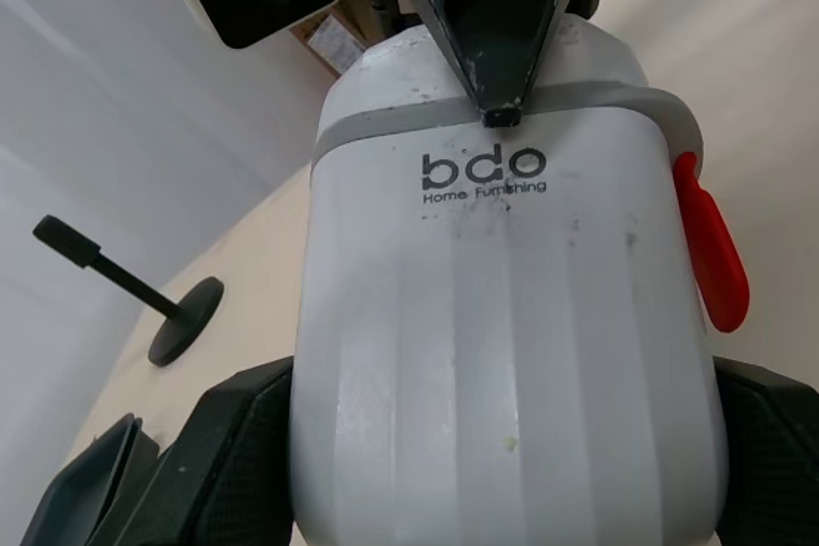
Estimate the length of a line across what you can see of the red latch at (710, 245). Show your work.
Physical span ≈ 3.1 cm
Edge pixels: (680, 155), (737, 326)
Span in pixels = √((737 - 680)² + (326 - 155)²) = 180 px
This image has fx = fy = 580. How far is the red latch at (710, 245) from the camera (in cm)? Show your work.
Depth = focal length × physical span / span in pixels = 580 × 3.1 / 180 = 10.0 cm
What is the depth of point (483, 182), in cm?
8.4
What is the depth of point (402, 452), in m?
0.070
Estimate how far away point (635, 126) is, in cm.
8.9
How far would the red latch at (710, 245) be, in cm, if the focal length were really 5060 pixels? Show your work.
Depth = focal length × physical span / span in pixels = 5060 × 3.1 / 180 = 87.1 cm
